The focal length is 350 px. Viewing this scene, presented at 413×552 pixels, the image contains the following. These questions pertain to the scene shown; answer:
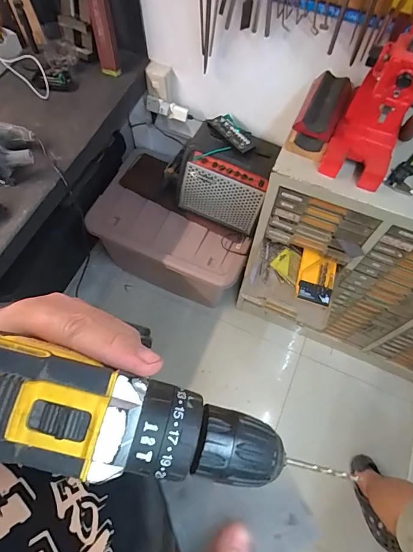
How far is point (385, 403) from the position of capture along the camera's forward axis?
1.42 meters

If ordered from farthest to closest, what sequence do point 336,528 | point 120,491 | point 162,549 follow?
point 336,528
point 162,549
point 120,491

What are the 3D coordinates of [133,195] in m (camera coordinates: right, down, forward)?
(-0.279, -0.308, 1.343)

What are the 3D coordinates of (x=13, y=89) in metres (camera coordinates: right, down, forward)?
(-0.587, -0.566, 1.062)

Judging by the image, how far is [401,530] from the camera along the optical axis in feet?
2.84

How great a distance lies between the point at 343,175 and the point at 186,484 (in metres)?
0.68

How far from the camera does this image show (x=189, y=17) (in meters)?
0.90

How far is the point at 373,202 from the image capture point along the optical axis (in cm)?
73.9

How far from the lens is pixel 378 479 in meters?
1.09

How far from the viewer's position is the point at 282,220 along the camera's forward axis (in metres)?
0.90

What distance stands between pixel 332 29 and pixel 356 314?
2.643 ft

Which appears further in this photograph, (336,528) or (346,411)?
(346,411)

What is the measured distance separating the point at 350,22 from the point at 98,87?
71.5cm

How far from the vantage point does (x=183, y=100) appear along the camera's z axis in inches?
44.75

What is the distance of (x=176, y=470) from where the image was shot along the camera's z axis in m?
0.18

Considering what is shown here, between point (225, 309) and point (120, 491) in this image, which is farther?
point (225, 309)

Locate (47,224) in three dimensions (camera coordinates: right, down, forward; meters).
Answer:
(-0.567, -0.183, 1.252)

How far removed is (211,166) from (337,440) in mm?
1188

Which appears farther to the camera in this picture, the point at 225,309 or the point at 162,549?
the point at 225,309

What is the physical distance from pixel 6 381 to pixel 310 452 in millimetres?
1553

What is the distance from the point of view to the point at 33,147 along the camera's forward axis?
928 millimetres

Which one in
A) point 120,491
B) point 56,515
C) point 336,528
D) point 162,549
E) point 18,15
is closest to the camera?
point 56,515

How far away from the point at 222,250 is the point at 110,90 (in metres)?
0.62
